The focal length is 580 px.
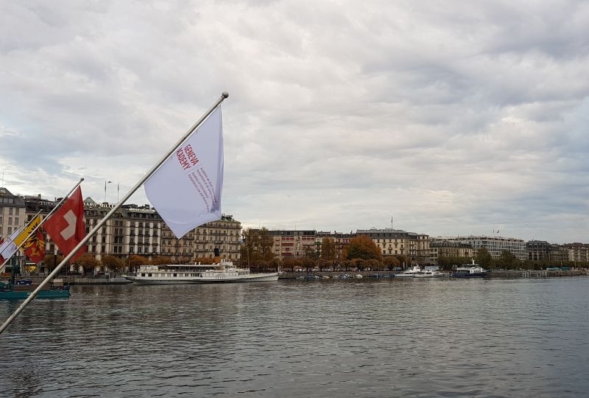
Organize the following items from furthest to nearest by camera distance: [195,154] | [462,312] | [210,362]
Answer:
1. [462,312]
2. [210,362]
3. [195,154]

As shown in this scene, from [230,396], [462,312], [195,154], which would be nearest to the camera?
[195,154]

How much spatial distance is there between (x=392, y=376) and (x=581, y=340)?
834 inches

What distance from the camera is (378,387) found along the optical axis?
28.7 meters

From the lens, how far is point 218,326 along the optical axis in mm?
53125

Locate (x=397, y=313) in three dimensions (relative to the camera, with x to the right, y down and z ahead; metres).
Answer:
(11.71, 12.96, 65.44)

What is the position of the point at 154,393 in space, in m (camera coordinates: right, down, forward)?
(-6.65, 9.23, 27.41)

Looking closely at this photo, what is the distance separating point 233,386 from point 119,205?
14106mm

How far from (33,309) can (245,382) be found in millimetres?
47309

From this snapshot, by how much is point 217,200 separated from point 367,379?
15601 millimetres

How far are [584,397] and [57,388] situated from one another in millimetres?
25091

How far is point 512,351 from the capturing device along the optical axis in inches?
1526

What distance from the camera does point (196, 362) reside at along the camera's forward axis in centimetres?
3481

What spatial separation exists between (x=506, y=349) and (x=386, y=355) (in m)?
8.90

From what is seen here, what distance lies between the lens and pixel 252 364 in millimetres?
34625

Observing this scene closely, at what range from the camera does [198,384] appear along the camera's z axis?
29.4 metres

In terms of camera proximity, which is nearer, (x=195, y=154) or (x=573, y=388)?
(x=195, y=154)

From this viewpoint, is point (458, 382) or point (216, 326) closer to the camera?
point (458, 382)

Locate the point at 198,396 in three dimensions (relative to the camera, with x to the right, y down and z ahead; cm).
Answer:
(-450, 922, 2706)

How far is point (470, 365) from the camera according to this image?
3419 centimetres

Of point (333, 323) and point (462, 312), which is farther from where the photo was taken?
point (462, 312)

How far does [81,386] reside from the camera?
28.5 metres

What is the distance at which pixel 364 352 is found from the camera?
126 feet
